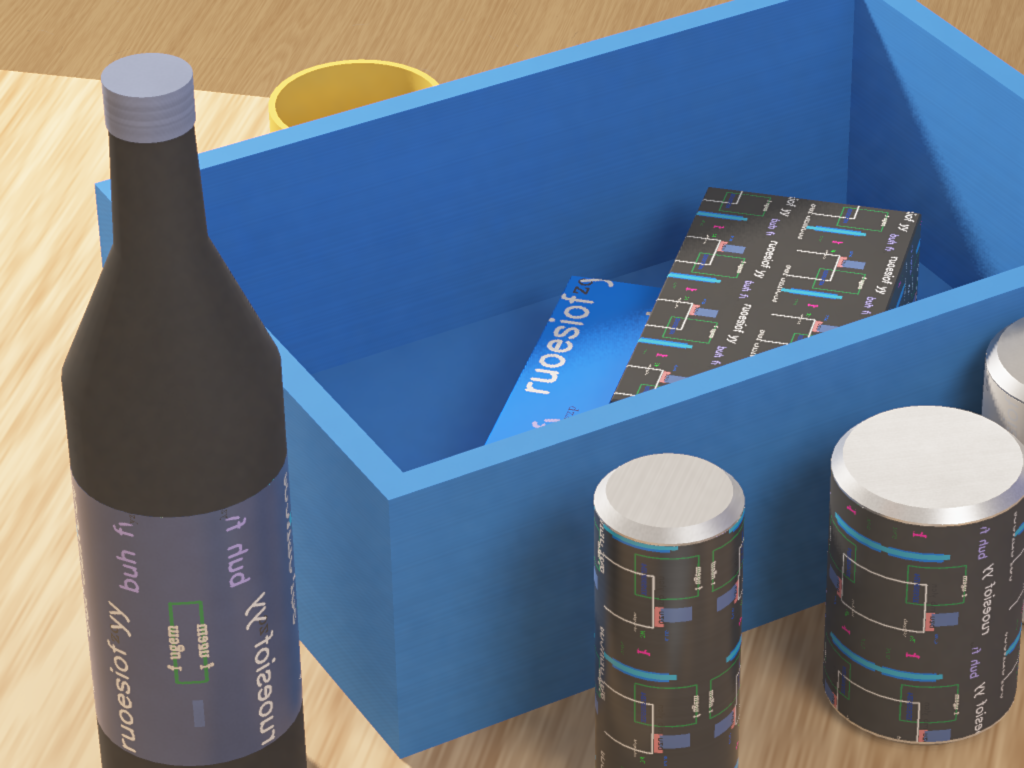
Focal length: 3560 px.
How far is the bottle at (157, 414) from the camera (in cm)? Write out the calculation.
Physical span ≈ 7.5 cm
Endpoints: (65, 420), (283, 406)
Apparent span = √((283 - 65)² + (420 - 406)²) = 218 px
Depth = focal length × physical span / apparent span = 3560 × 7.5 / 218 = 122.5 cm
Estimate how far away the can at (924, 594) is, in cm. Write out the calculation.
Physical span ≈ 12.7 cm
Endpoints: (918, 744), (932, 406)
Apparent span = √((932 - 918)² + (744 - 406)²) = 338 px
Depth = focal length × physical span / apparent span = 3560 × 12.7 / 338 = 133.8 cm
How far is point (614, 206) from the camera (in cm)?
159.4
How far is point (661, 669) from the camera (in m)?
1.26
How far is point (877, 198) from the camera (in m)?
1.64
